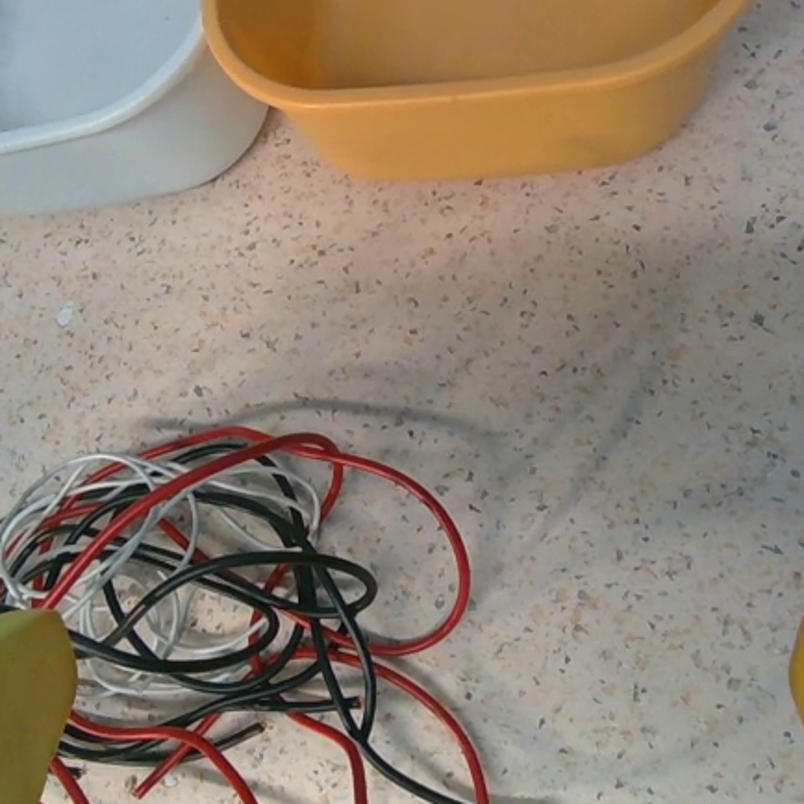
Q: Say how the jaws should travel, in their own frame, to arrive at the white tub @ (28, 65). Round it.
A: left by 18 cm, then up by 6 cm, then forward by 29 cm
Q: how far till the fingertips are even with the orange plastic tub @ (427, 50)
Round it.
A: 23 cm
Q: To aim the TCP right at the orange plastic tub @ (427, 50), is that up or down in the image?
A: up
